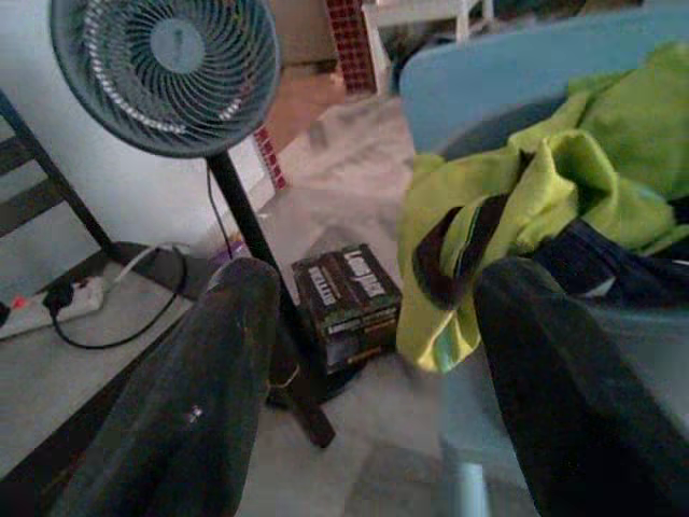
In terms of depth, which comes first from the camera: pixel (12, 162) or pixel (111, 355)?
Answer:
pixel (111, 355)
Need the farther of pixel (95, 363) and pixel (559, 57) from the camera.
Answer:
pixel (95, 363)
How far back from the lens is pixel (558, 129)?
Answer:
393 millimeters
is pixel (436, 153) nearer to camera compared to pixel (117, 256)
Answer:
yes
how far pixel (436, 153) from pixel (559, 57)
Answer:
187 millimeters
